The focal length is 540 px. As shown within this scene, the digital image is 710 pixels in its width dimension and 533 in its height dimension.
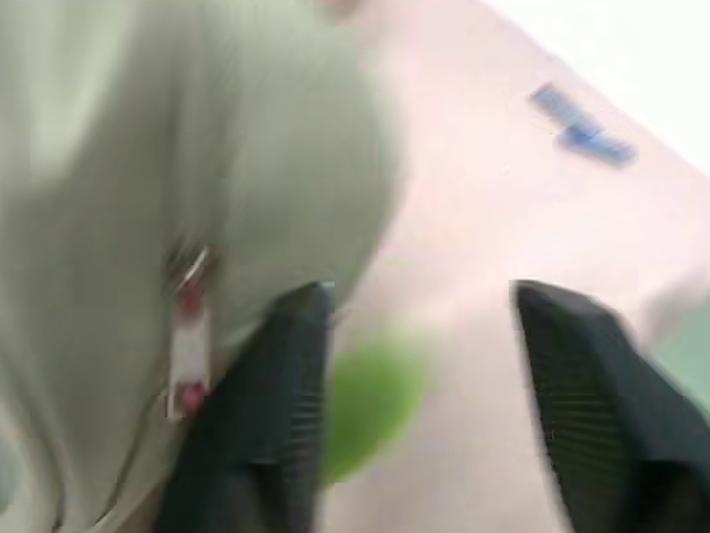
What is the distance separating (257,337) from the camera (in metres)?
0.08

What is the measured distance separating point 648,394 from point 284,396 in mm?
45

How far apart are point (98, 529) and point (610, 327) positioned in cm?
10.6

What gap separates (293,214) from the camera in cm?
8.7

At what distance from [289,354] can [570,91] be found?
1.562 feet

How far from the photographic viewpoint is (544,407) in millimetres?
84

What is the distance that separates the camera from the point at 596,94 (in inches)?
19.16

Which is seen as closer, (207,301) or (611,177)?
(207,301)

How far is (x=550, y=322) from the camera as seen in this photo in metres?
0.08

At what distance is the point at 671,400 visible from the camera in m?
0.07

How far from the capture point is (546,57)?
1.637 ft

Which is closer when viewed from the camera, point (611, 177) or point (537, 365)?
point (537, 365)

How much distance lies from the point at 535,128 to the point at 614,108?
4.96 inches

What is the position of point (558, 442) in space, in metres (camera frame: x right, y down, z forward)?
(0.030, 0.026, 0.080)

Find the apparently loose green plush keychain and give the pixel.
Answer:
(367,405)

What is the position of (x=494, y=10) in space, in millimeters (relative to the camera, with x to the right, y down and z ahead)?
(142, -261, 527)

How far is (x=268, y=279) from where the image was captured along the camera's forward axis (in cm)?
8.9
